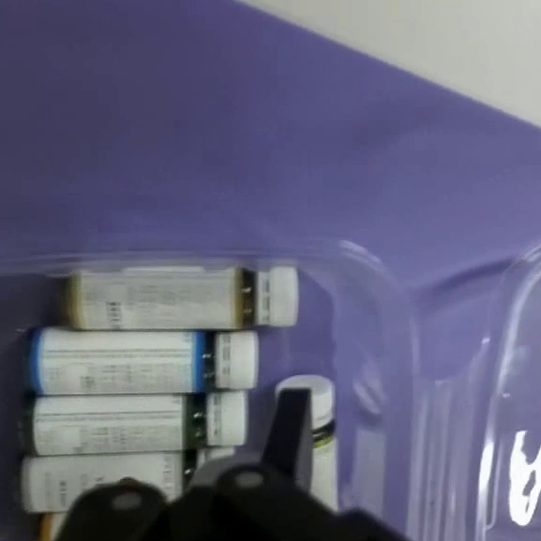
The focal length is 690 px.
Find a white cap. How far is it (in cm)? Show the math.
Position in the image: (236, 345)
Endpoints: (236, 332), (236, 389)
Apparent size = 389 − 332 = 57 px
Actual size ≈ 2.1 cm
Depth = focal length × actual size ÷ apparent size = 690 × 2.1 ÷ 57 = 25.4 cm
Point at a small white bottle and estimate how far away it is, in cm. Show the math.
Position in the image: (148, 362)
Endpoints: (28, 361), (257, 361)
Apparent size = 257 − 28 = 229 px
Actual size ≈ 7.5 cm
Depth = focal length × actual size ÷ apparent size = 690 × 7.5 ÷ 229 = 22.6 cm
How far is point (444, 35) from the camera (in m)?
0.238
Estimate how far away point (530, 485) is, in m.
0.312
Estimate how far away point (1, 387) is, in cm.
25.5
